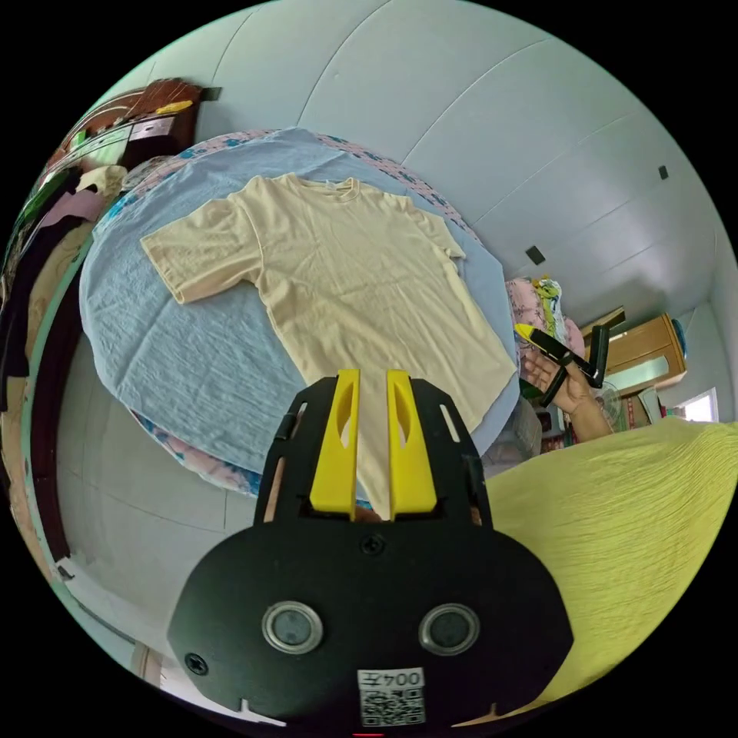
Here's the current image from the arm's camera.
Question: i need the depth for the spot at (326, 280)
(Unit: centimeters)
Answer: 39 centimeters

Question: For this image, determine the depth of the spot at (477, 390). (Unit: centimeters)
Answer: 52 centimeters

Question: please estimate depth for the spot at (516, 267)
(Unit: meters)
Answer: 1.40 meters

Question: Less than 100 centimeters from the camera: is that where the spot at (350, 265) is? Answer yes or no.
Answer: Yes

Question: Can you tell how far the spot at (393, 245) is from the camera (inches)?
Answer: 21 inches

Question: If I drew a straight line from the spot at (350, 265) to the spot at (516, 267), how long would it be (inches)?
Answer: 67 inches

